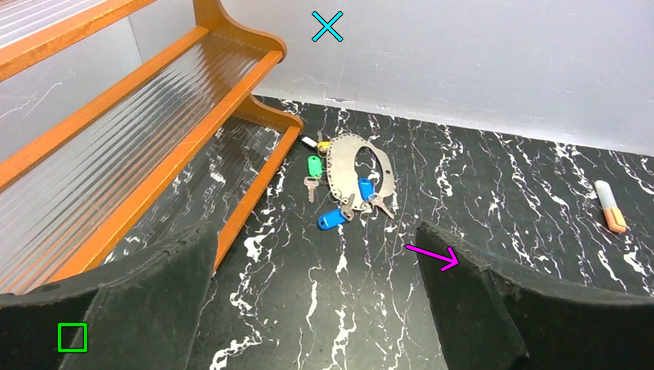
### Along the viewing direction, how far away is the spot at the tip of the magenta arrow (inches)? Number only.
4.2

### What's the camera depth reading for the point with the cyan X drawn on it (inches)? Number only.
23.5

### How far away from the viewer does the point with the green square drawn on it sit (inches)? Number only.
2.5

